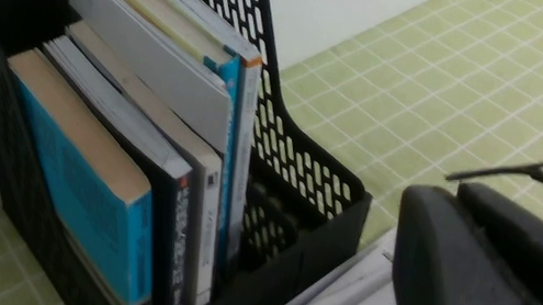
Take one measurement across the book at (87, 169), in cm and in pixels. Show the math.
Real size ≈ 19.0 cm
Opposite edges: (20, 53), (151, 280)
Apparent size = √((151 - 20)² + (280 - 53)²) = 262 px
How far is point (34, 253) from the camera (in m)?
0.647
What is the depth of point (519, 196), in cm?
71.3
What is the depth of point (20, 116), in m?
0.492
